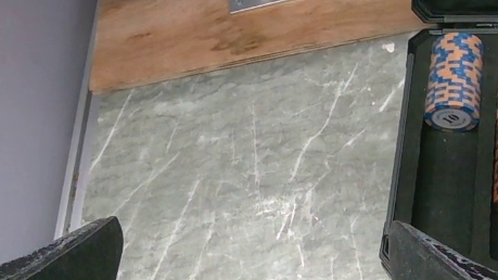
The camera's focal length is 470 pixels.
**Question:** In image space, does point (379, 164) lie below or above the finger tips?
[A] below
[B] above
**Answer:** B

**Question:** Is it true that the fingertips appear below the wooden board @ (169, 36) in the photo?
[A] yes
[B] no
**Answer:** A

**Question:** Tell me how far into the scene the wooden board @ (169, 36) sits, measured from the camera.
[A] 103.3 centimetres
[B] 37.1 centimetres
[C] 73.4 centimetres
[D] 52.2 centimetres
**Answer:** D

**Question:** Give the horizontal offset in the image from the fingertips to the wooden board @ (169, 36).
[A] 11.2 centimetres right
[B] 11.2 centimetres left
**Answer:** B

